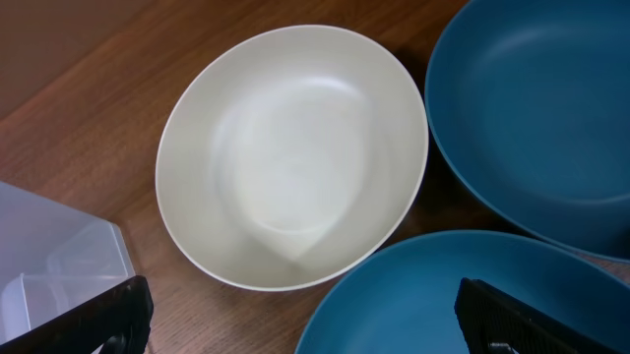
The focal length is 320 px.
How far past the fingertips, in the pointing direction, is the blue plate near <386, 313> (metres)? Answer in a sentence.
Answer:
The gripper's remaining advance to be level with the blue plate near <386, 313> is 0.079 metres.
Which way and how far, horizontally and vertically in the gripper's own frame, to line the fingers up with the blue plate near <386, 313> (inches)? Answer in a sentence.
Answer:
Aligning the claw with the blue plate near <386, 313> in the gripper frame takes 1.9 inches to the right and 3.8 inches down.
